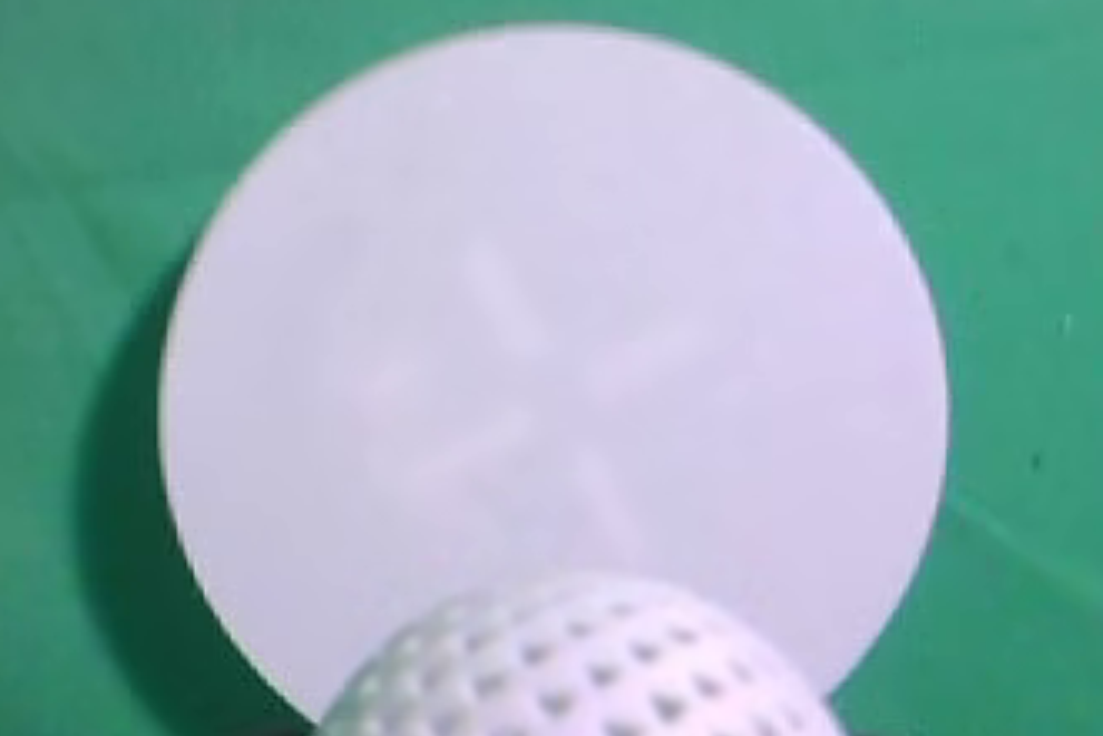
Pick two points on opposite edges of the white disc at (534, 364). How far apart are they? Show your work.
Real size ≈ 11.8 cm
Edges: (165, 384), (939, 343)
Size in the image = √((939 − 165)² + (384 − 343)²) = 775 px
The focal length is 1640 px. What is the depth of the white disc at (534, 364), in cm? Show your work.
Distance = focal length × real size / size in the image = 1640 × 11.8 / 775 = 25.0 cm
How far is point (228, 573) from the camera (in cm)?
24.8
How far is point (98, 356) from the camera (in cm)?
26.7
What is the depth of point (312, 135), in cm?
25.6
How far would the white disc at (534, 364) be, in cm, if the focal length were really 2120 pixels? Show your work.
Distance = focal length × real size / size in the image = 2120 × 11.8 / 775 = 32.3 cm
